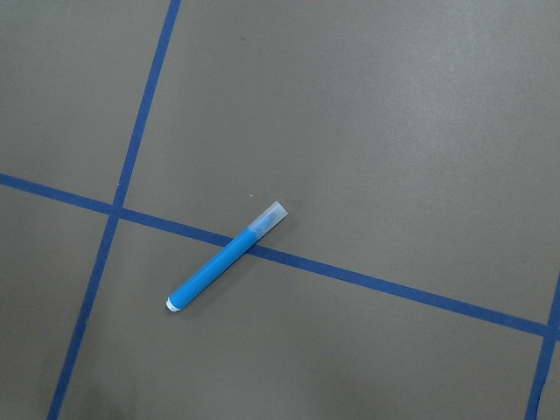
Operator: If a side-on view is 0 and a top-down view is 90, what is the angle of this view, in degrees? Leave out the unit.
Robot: 83
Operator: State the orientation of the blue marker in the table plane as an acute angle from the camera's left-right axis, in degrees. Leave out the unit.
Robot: 42
